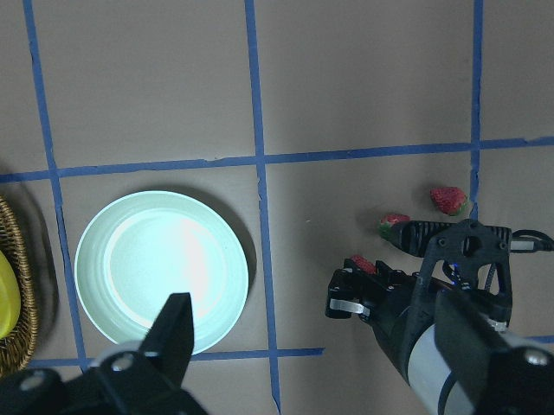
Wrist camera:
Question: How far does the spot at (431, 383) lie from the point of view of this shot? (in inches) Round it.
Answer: 9 inches

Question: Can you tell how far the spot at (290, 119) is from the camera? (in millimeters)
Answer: 445 millimeters

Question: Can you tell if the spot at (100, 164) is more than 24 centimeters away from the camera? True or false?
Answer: True

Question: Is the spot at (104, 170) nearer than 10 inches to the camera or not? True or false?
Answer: False

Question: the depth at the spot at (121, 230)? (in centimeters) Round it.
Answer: 46 centimeters

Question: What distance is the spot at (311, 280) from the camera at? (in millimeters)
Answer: 472 millimeters

